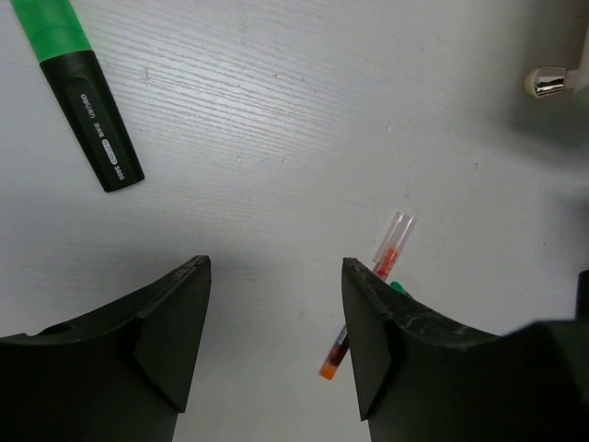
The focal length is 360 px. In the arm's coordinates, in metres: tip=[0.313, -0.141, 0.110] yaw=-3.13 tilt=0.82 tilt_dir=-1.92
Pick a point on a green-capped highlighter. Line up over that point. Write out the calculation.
Green-capped highlighter: at (70, 66)
Going straight down, the gripper lands at: (229, 231)
Error right in the image ≈ -0.083 m
Error up in the image ≈ 0.093 m
Image right, in the arm's axes = (cos(yaw), sin(yaw)) = (cos(-3.13), sin(-3.13)) = (-1.000, -0.012)
Image up, in the arm's axes = (-sin(yaw), cos(yaw)) = (0.012, -1.000)
Move = error right × image right + error up × image up = -0.083 × (-1.000, -0.012) + 0.093 × (0.012, -1.000) = (0.084, -0.092) m
Goal = tip + move = (0.313, -0.141) + (0.084, -0.092) = (0.397, -0.233) m
Length of the move = √(0.084² + (-0.092)²) = 0.125 m
Lined up already (within 0.02 m)? 0.125 ≥ 0.02, so no
